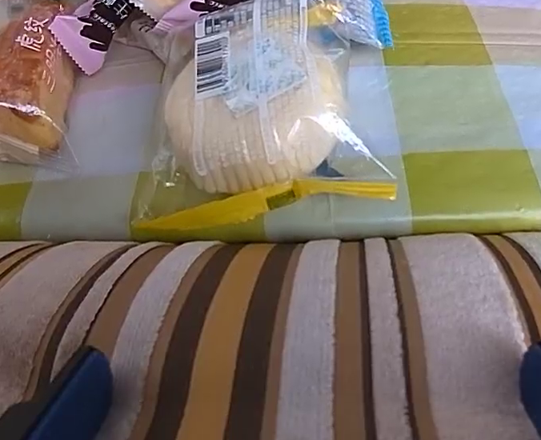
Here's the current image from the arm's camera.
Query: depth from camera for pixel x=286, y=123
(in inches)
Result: 6.6in
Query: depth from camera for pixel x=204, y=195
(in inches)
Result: 7.7in
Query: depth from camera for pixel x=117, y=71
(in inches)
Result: 9.9in
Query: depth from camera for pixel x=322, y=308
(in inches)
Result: 5.1in
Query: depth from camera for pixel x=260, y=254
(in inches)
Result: 6.5in
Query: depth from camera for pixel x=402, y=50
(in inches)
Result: 9.2in
